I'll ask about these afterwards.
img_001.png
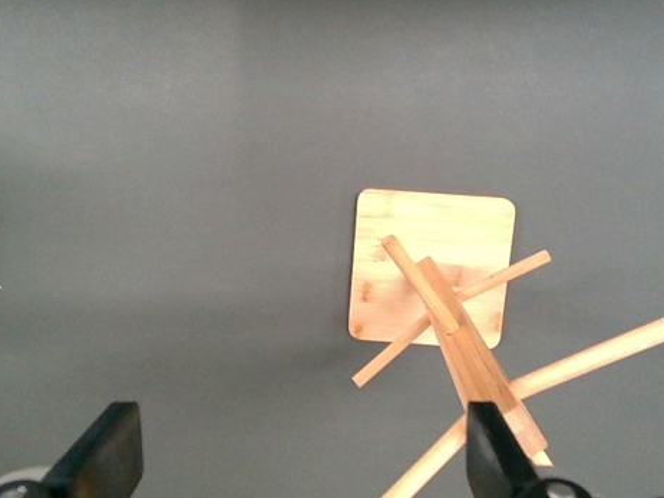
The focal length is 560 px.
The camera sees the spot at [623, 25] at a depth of 53.7 cm.
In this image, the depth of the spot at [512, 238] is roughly 57.5 cm.
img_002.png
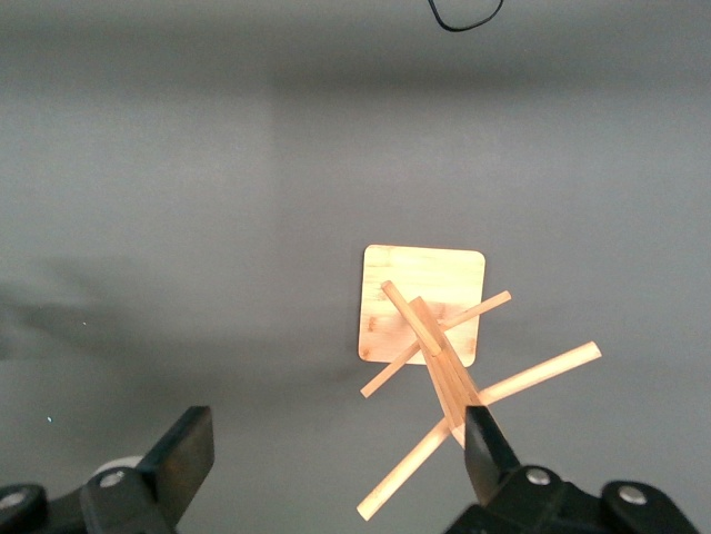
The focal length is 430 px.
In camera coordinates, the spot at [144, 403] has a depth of 61.6 cm.
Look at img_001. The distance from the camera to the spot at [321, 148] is 57.0 cm.
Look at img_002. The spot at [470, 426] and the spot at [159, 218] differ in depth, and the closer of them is the spot at [470, 426].
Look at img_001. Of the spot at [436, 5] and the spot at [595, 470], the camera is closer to the spot at [436, 5].
